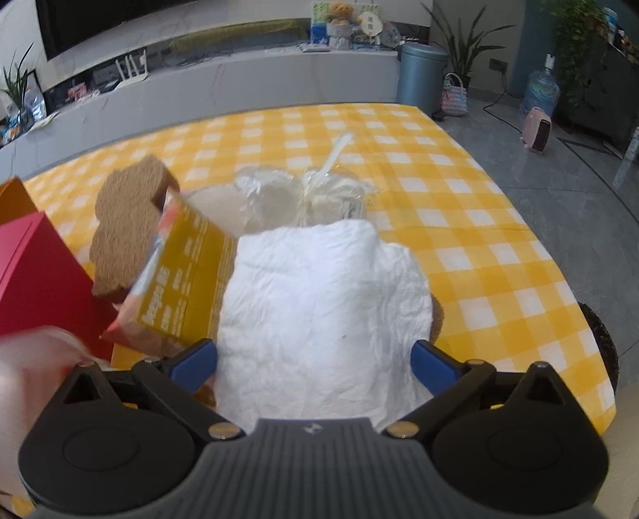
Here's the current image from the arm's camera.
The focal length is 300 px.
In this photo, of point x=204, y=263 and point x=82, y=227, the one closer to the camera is point x=204, y=263.
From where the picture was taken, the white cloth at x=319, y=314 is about 5 in away.
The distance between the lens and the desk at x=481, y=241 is 11 in.
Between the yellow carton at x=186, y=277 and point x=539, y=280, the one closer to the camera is the yellow carton at x=186, y=277.
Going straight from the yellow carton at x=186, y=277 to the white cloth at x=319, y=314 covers 4 in.
